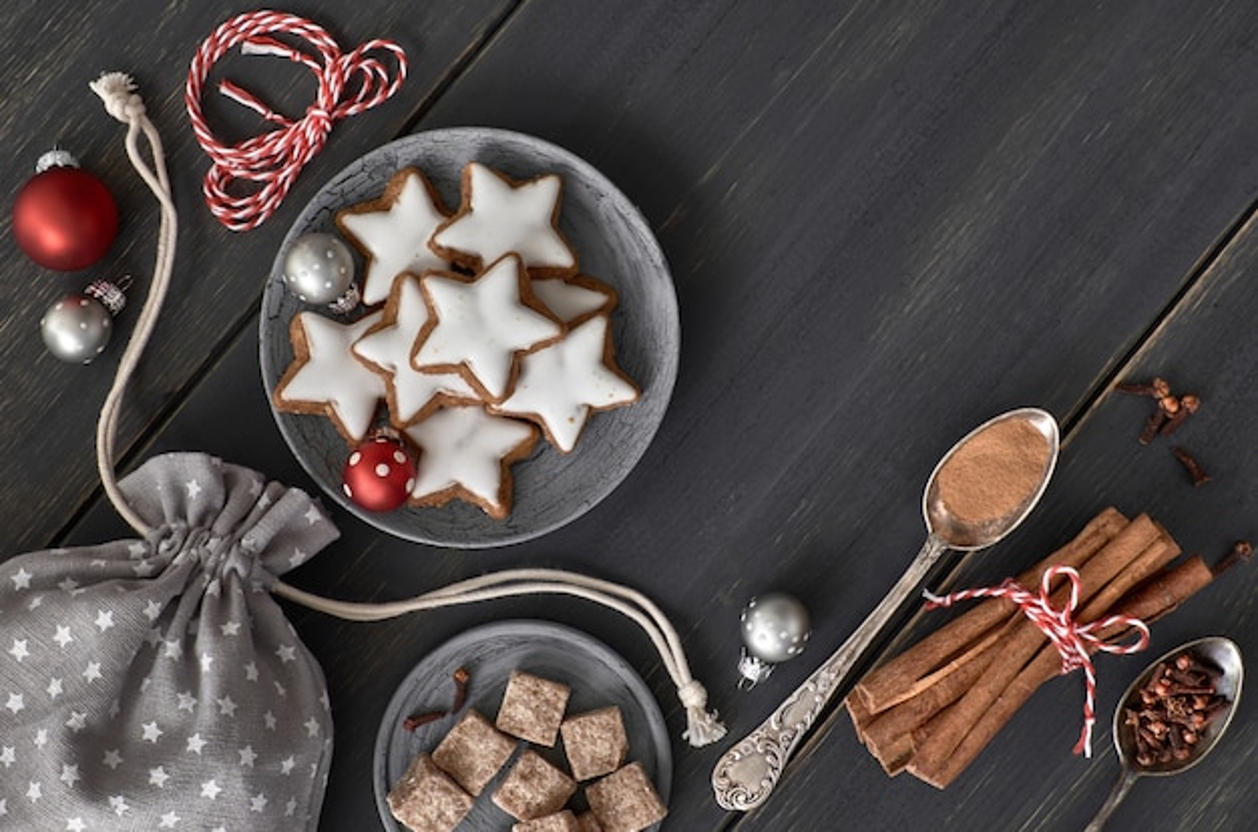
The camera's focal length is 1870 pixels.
Tell me how far into the scene the gray ceramic plate at 597,252 sits, measured from the camera. In mm, please.

About 529 mm.

Between the silver spoon at 828,678 and point 75,493, how far is it in mm?

I get 221 mm.

How far back from the lens is the cinnamon stick bundle at 1011,650 in mm?

Close to 520 mm.

